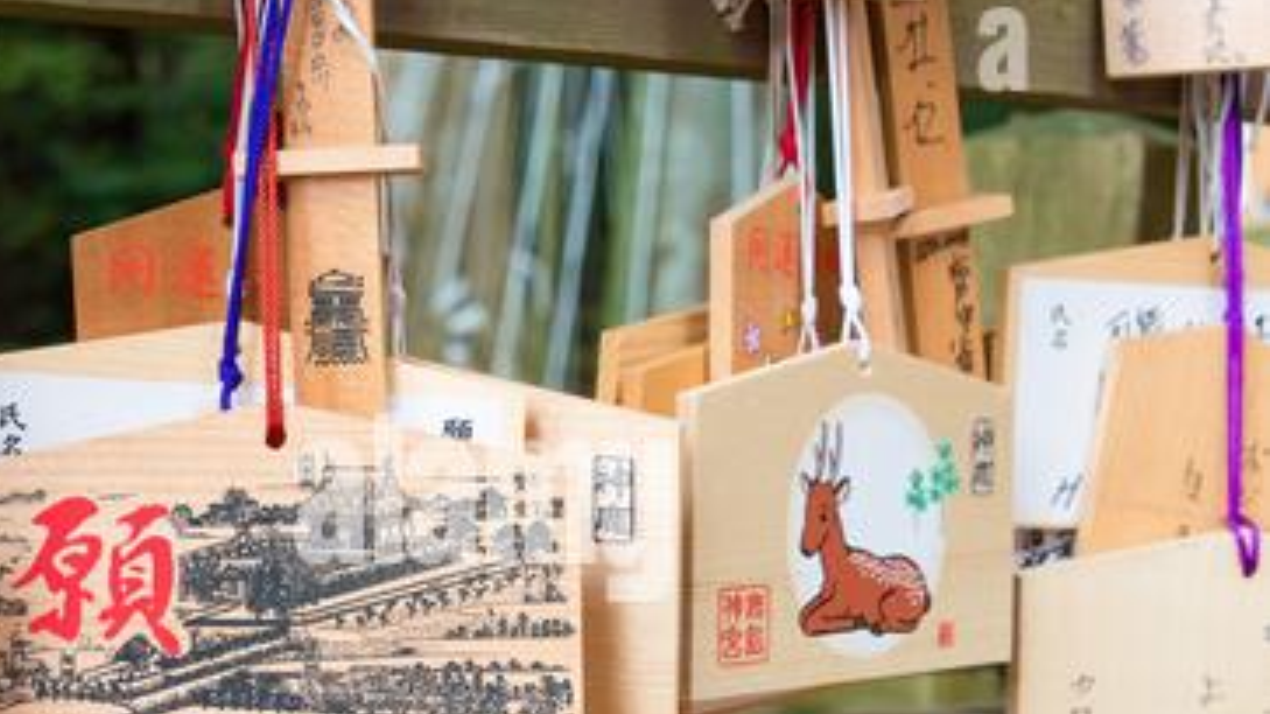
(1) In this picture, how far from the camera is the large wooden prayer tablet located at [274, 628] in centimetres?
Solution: 80.5
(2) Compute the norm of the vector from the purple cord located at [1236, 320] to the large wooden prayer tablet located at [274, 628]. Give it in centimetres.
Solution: 32.3
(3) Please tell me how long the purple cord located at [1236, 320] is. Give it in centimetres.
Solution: 14.1
